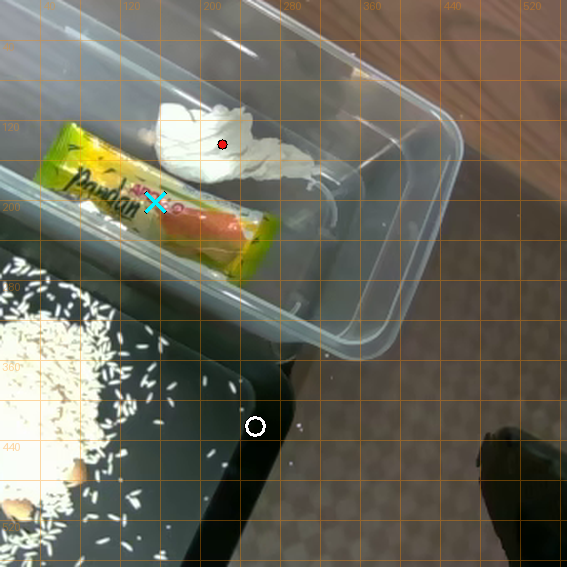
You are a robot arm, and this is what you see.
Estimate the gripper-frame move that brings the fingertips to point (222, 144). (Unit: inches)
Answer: left by 0.3 inches, up by 0.1 inches, forward by 9.1 inches
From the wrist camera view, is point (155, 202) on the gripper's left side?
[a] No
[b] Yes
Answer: b
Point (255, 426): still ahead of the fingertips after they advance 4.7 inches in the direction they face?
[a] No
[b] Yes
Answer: b
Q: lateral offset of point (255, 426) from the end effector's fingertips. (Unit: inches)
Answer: right by 0.5 inches
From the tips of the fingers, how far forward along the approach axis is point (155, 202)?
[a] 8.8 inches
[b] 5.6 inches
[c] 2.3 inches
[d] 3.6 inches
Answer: a
